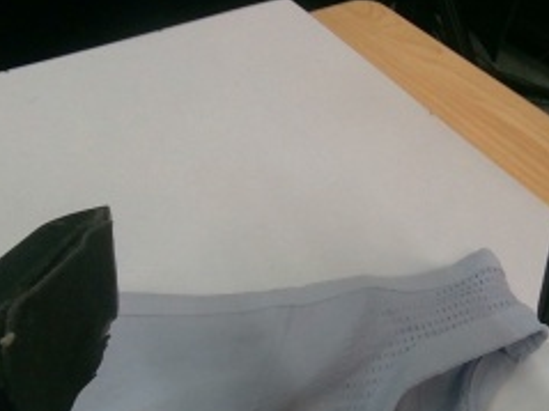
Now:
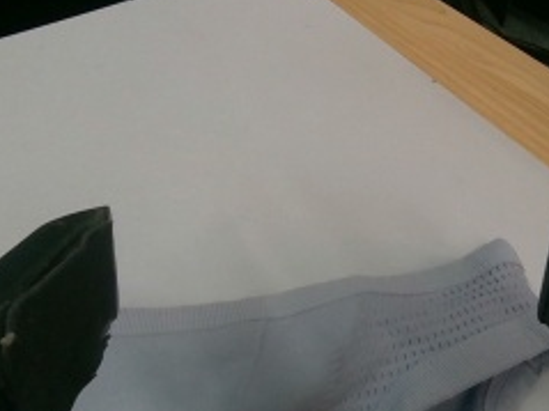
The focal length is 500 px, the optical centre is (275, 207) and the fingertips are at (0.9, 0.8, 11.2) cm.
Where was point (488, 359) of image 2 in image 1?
[473, 344]
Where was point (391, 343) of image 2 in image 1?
[393, 329]
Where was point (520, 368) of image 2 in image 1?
[500, 356]
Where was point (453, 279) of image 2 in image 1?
[446, 280]
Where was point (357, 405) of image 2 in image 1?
[364, 379]
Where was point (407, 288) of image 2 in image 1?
[407, 286]
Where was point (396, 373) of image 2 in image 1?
[397, 353]
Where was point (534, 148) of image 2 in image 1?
[517, 175]
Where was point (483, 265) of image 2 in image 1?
[471, 269]
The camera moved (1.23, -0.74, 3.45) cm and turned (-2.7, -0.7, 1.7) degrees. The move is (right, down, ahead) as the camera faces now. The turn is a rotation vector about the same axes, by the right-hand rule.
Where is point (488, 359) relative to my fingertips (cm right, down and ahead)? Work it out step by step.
Match in image 1: (473, 344)
Lens distortion: small
Corrected for the turn = (473, 344) rotated by (2.7, 0.7, -1.7) degrees = (481, 314)
Shift in y = 314 - 359 = -45 px
Pixels from centre = 314 - 207 = 107 px
Depth = (focal length * move down - pixels from centre * move ahead) / shift = (500 * (-0.74) - 107 * 3.45) / (-45) = (-370 - 369.15) / (-45) = -739.15 / (-45) = 16.4 cm
Right of the camera = (x - centre x) * depth / focal length = (488 - 275) * 16.4 / 500 = 7.0 cm
Down from the camera = (y - centre y) * depth / focal length = (359 - 207) * 16.4 / 500 = 5.0 cm
Offset = (right, down, depth) - fingertips = (7.0, 5.0, 16.4) - (0.9, 0.8, 11.2) = (6.1, 4.2, 5.2) cm
Would the fingertips close on that exact spot? no
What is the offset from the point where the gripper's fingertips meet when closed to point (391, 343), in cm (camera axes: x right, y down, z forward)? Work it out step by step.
Match in image 1: (393, 329)
Lens distortion: small
Corrected for the turn = (393, 329) rotated by (2.7, 0.7, -1.7) degrees = (401, 301)
Shift in y = 301 - 343 = -42 px
Pixels from centre = 301 - 207 = 94 px
Depth = (focal length * move down - pixels from centre * move ahead) / shift = (500 * (-0.74) - 94 * 3.45) / (-42) = (-370 - 324.3) / (-42) = -694.3 / (-42) = 16.5 cm
Right of the camera = (x - centre x) * depth / focal length = (391 - 275) * 16.5 / 500 = 3.8 cm
Down from the camera = (y - centre y) * depth / focal length = (343 - 207) * 16.5 / 500 = 4.5 cm
Offset = (right, down, depth) - fingertips = (3.8, 4.5, 16.5) - (0.9, 0.8, 11.2) = (2.9, 3.7, 5.3) cm
Would the fingertips close on that exact spot? no
